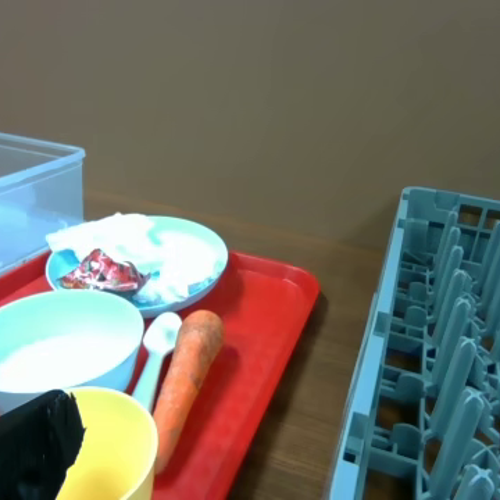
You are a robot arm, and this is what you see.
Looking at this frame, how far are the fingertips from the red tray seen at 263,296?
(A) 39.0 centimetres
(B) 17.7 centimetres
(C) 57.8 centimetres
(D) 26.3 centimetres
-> A
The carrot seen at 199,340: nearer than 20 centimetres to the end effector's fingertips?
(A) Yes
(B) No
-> B
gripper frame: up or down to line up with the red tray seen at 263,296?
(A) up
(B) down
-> B
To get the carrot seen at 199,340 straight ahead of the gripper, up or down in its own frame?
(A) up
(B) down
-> B
